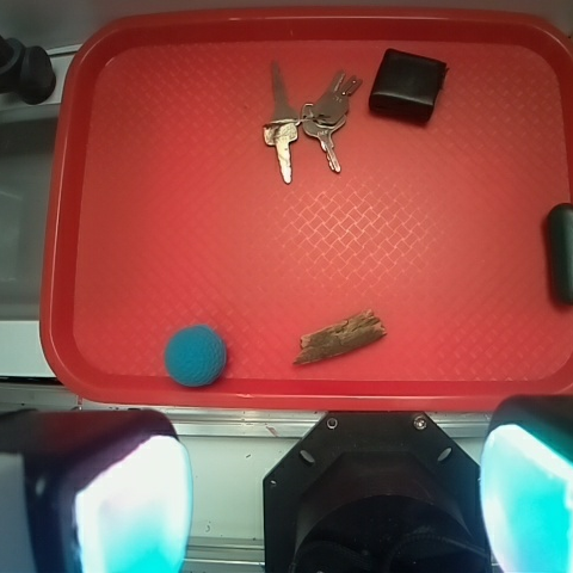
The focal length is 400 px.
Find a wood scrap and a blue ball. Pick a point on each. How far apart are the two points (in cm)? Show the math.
Wood scrap: pixel (343, 337), depth ≈ 29.5 cm
Blue ball: pixel (197, 355), depth ≈ 27.9 cm
Difference across the image ≈ 10.5 cm
Depth difference = 29.5 - 27.9 = 1.6 cm
Distance = sqrt(difference across the image^2 + depth difference^2) = sqrt(10.5^2 + 1.6^2) = 10.6 cm
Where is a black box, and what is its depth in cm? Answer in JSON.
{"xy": [408, 85], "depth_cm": 30.3}
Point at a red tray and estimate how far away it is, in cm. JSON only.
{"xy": [437, 238], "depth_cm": 30.9}
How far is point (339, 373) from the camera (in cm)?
29.8
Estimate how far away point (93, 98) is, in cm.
32.5
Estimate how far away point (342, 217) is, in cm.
31.0
